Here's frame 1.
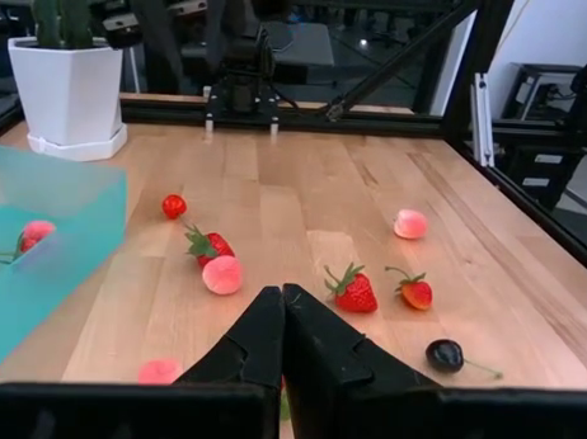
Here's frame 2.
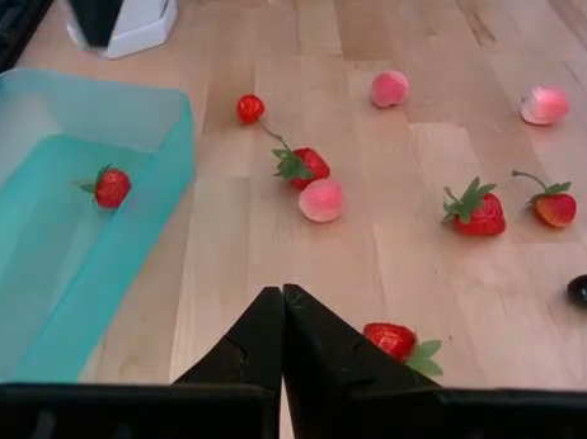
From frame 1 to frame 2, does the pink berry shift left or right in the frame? Right.
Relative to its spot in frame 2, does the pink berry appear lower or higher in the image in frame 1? Lower.
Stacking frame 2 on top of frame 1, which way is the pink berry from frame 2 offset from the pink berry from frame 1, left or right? Right.
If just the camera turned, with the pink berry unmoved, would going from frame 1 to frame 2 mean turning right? No.
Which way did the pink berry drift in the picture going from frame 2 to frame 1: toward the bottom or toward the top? Toward the bottom.
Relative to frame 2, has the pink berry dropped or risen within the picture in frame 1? Dropped.
